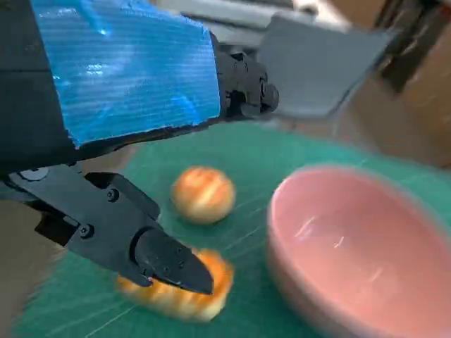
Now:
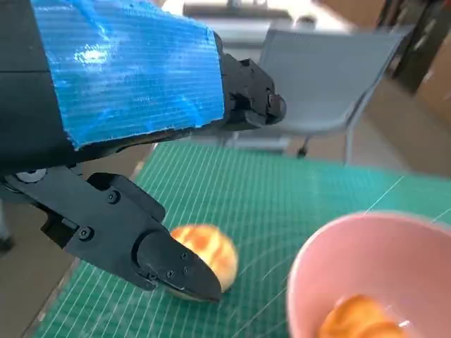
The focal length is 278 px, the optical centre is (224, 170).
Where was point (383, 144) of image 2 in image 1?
[363, 139]
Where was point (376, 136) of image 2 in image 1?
[358, 131]
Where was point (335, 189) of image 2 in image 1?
[313, 159]
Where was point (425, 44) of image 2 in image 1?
[414, 48]
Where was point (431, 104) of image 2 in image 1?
[412, 107]
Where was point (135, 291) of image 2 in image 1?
hidden
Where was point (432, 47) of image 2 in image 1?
[420, 53]
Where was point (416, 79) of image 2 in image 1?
[402, 81]
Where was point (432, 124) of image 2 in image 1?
[409, 125]
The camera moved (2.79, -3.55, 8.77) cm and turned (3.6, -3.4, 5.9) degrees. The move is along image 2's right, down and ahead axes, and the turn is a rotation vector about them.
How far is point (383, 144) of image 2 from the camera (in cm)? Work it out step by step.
Same point in image 1: (363, 139)
Lens distortion: small
With the camera's turn undone = (363, 139) rotated by (-3.6, 3.4, -5.9) degrees = (380, 141)
Disparity in x = 380 - 383 = -3 px, too small to triangulate
Depth ≈ 172.9 cm
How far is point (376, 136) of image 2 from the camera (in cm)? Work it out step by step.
Same point in image 1: (358, 131)
Lens distortion: small
With the camera's turn undone = (358, 131) rotated by (-3.6, 3.4, -5.9) degrees = (374, 133)
Disparity in y = 133 - 136 = -3 px, too small to triangulate
Depth ≈ 179.3 cm
